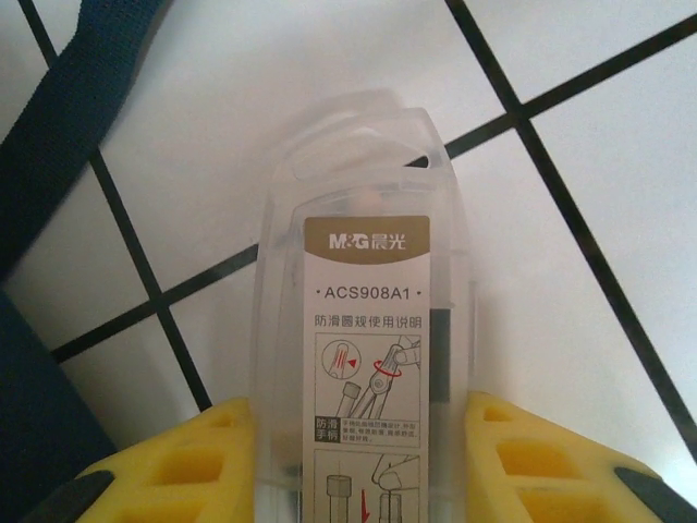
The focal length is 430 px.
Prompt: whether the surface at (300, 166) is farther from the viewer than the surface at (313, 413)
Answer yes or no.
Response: Yes

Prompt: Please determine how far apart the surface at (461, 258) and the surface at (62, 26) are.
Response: Approx. 4.9 inches

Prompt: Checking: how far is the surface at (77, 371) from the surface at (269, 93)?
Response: Approx. 3.5 inches

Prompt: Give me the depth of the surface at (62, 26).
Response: Approx. 4.6 inches

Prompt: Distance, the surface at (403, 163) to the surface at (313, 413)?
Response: Approx. 2.4 inches

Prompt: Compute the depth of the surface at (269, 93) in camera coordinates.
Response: Approx. 4.3 inches

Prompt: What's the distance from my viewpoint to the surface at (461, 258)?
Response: Approx. 3.9 inches

